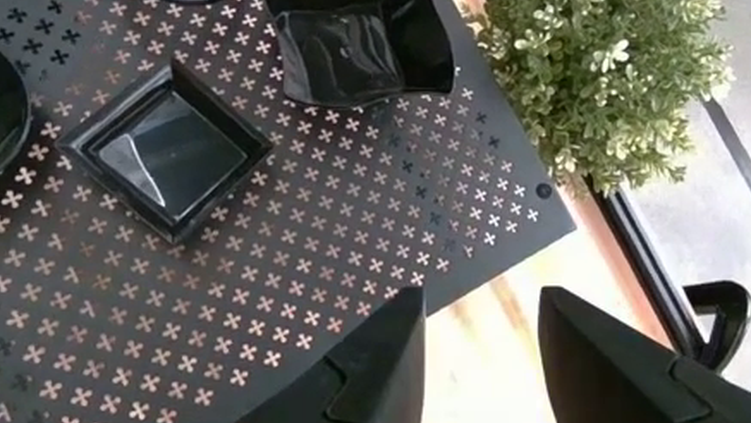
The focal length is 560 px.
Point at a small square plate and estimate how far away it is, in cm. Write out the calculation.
Position in the image: (169, 148)
Endpoints: (114, 100), (225, 197)
Size in pixels = √((225 − 114)² + (197 − 100)²) = 147 px
Real size ≈ 6.2 cm
Depth = focal length × real size ÷ size in pixels = 560 × 6.2 ÷ 147 = 23.6 cm
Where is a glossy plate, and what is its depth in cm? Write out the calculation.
Position in the image: (366, 54)
Endpoints: (277, 29), (433, 5)
Size in pixels = √((433 − 277)² + (29 − 5)²) = 158 px
Real size ≈ 8.2 cm
Depth = focal length × real size ÷ size in pixels = 560 × 8.2 ÷ 158 = 29.1 cm
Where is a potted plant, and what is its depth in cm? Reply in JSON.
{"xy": [604, 7], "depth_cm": 32.7}
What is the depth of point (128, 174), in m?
0.238
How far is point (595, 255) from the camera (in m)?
0.514
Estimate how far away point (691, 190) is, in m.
1.727
